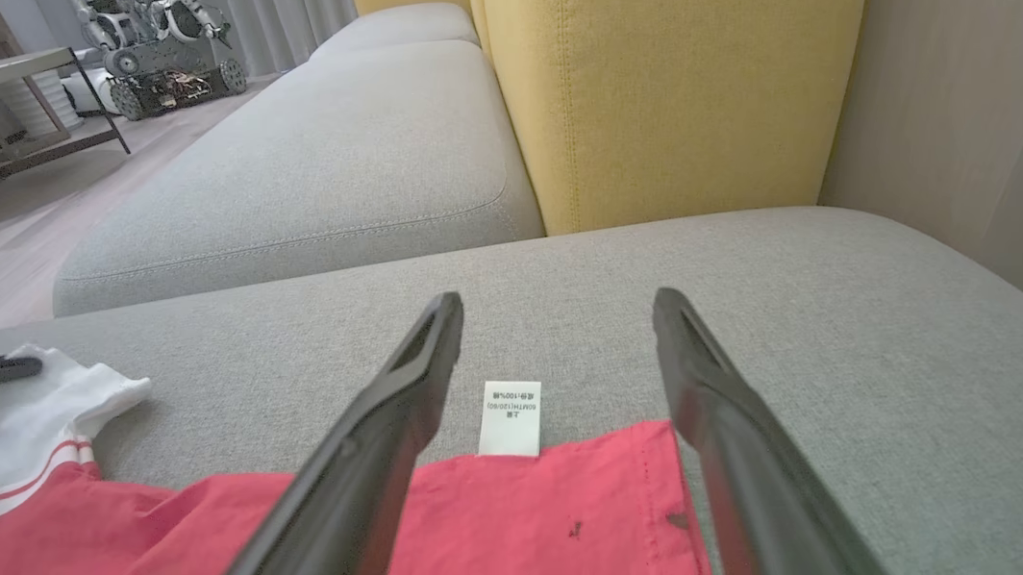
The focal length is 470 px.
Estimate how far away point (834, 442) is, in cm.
20.4
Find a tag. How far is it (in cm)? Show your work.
Pixel: (511, 416)
Edge pixels: (482, 416), (540, 418)
Size in the image = √((540 - 482)² + (418 - 416)²) = 58 px
True size ≈ 2.8 cm
Distance = focal length · true size / size in the image = 470 · 2.8 / 58 = 22.7 cm
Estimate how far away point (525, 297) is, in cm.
30.8
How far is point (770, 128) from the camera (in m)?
0.453
